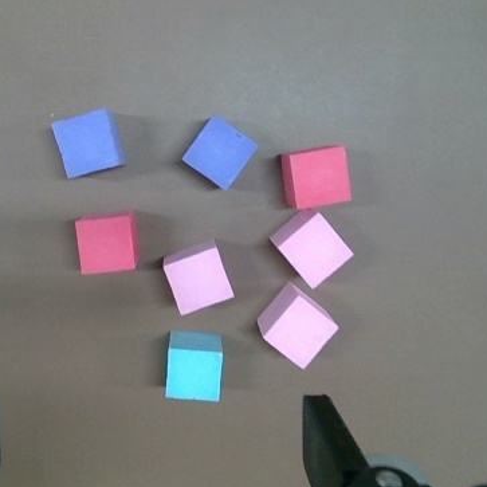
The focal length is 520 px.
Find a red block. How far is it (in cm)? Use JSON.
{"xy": [106, 238], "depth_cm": 56.2}
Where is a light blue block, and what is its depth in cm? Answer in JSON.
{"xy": [196, 353], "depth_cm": 58.3}
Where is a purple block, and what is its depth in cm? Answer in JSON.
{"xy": [297, 325], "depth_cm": 57.3}
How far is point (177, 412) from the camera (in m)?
0.648
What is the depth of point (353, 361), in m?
0.637
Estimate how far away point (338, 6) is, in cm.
58.5
